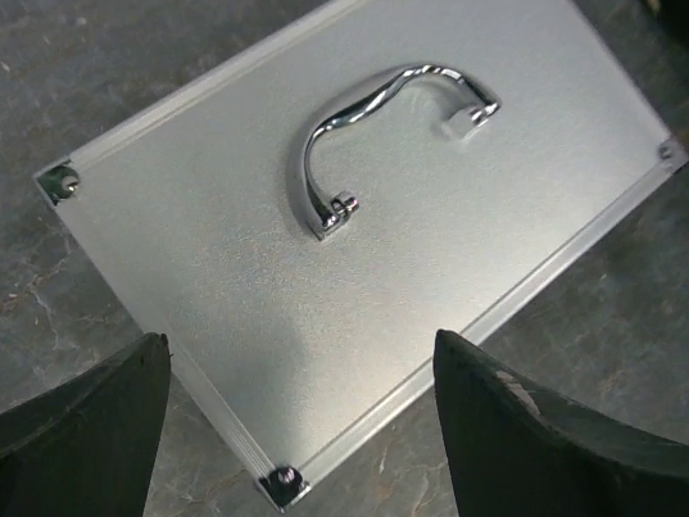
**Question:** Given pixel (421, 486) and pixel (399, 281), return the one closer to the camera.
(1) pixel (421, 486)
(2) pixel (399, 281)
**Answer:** 2

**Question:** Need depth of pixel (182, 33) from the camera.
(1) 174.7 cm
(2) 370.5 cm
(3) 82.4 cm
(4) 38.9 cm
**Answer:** 4

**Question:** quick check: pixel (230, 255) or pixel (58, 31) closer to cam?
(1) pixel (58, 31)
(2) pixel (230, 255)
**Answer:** 2

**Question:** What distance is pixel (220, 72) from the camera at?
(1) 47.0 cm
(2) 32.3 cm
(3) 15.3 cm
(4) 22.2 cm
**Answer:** 4

